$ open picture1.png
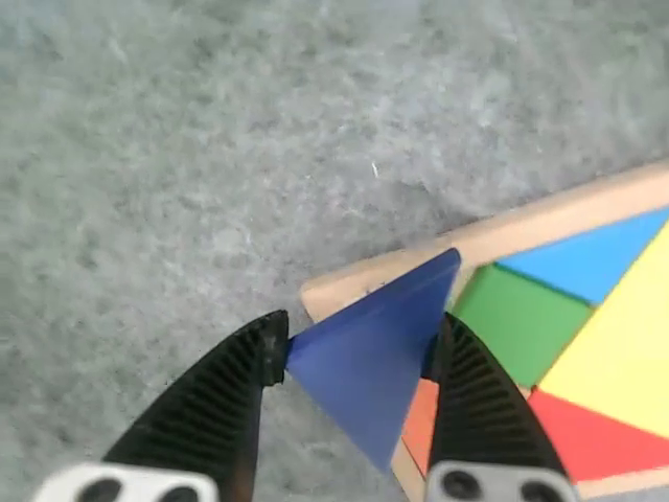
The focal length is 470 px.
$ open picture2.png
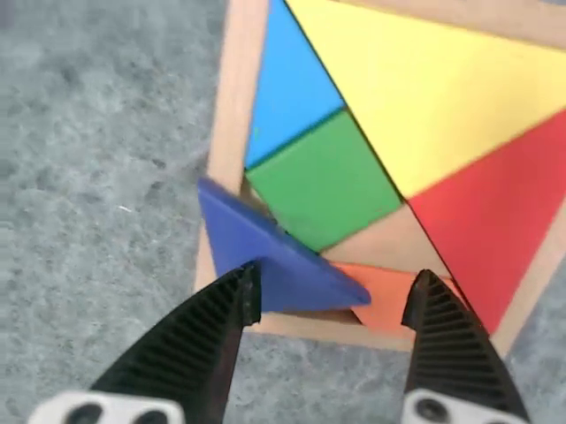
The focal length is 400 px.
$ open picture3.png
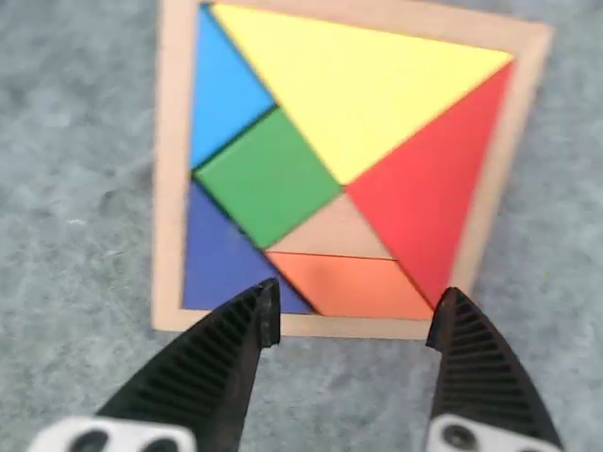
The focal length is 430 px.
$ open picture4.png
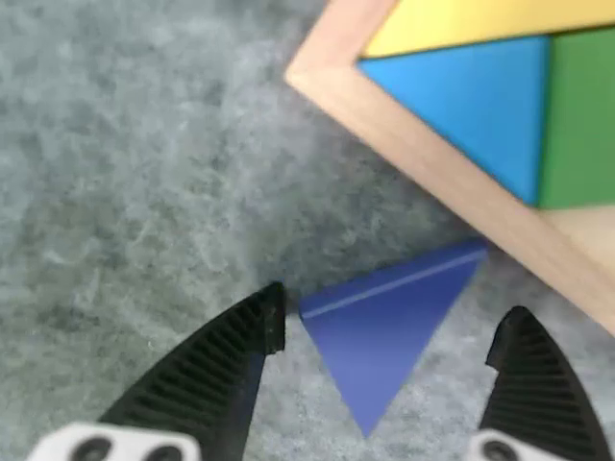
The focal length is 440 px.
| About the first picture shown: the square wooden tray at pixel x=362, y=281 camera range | 14.8cm. |
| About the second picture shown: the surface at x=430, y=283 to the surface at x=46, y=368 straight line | 15.9cm. |
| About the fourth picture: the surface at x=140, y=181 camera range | 11.1cm. |
